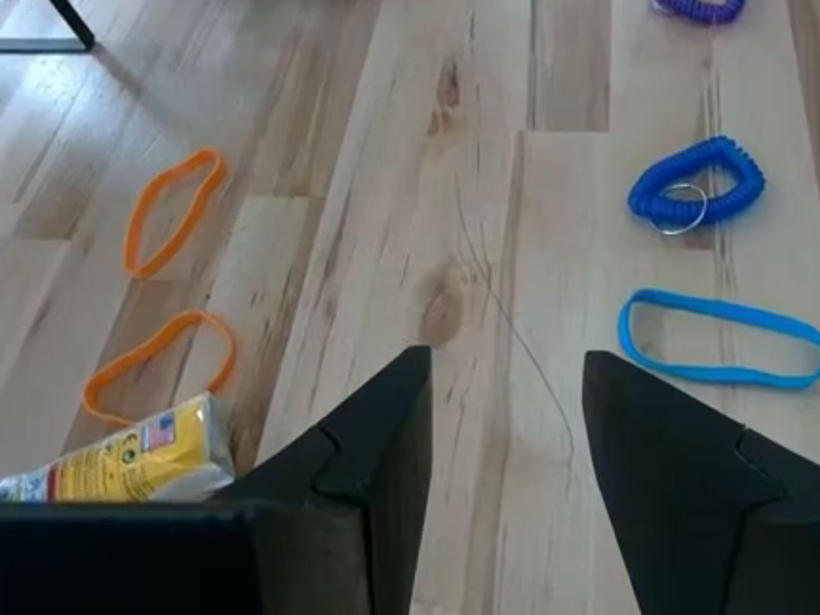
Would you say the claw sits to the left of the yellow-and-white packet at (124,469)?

No.

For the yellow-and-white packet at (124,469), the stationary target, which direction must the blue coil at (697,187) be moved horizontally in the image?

left

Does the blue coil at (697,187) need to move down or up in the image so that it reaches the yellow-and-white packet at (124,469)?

down

